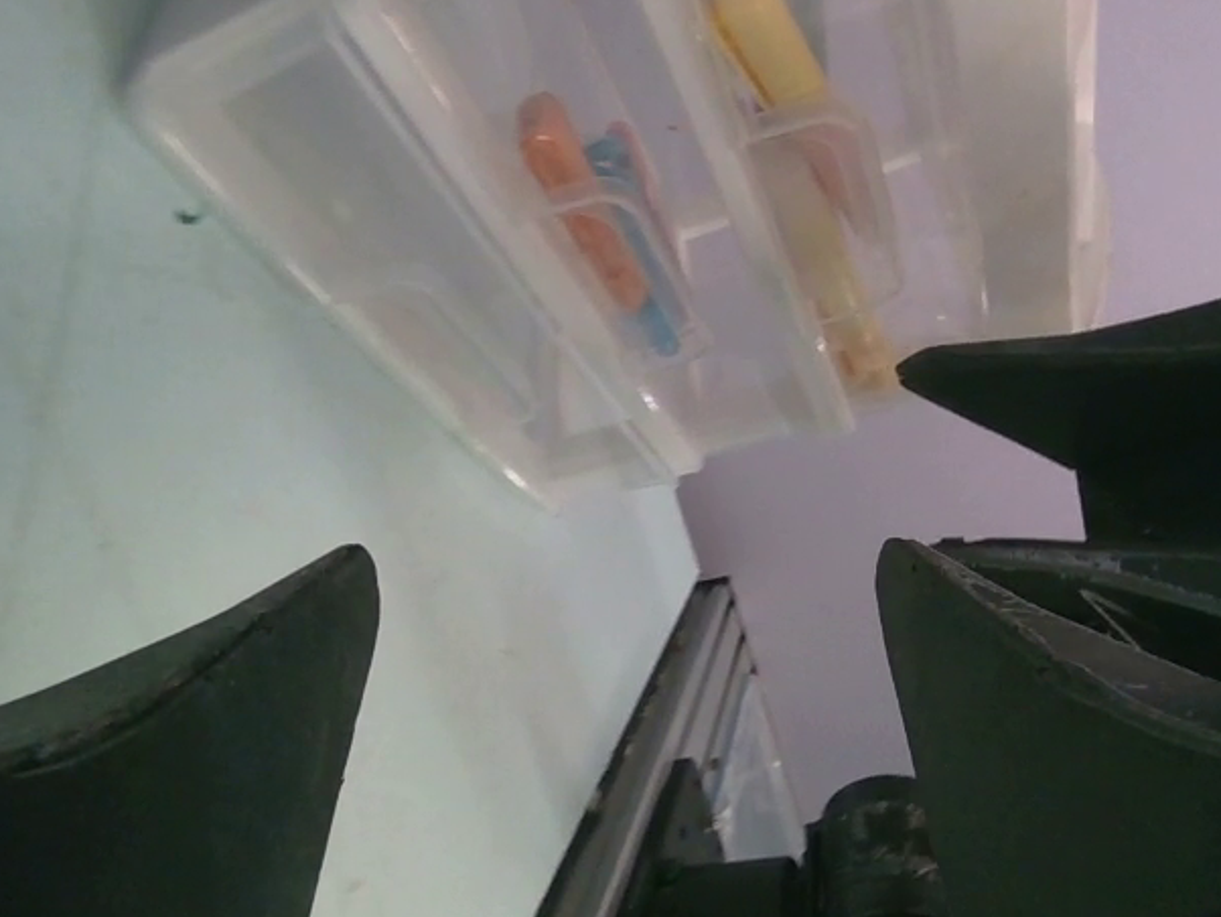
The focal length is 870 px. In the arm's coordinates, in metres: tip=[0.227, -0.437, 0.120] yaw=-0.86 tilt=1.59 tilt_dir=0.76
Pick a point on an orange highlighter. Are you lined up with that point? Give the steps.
Orange highlighter: pixel (554, 155)
Where the gripper would land if it went straight down: (131, 684)
Offset right in the image: about -0.011 m (measured parallel to the ground, though from here the point appears right of the landing spot)
Offset up in the image: about 0.132 m
Image right, in the arm's axes = (cos(yaw), sin(yaw)) = (cos(-0.86), sin(-0.86)) = (0.652, -0.758)
Image up, in the arm's axes = (-sin(yaw), cos(yaw)) = (0.758, 0.652)
Move = offset right * image right + offset up * image up = -0.011 * (0.652, -0.758) + 0.132 * (0.758, 0.652) = (0.093, 0.094) m
Target = tip + move = (0.227, -0.437) + (0.093, 0.094) = (0.320, -0.343) m
Length of the move = sqrt(0.093^2 + 0.094^2) = 0.132 m
Lined up (within 0.02 m)? 0.132 >= 0.02, so no
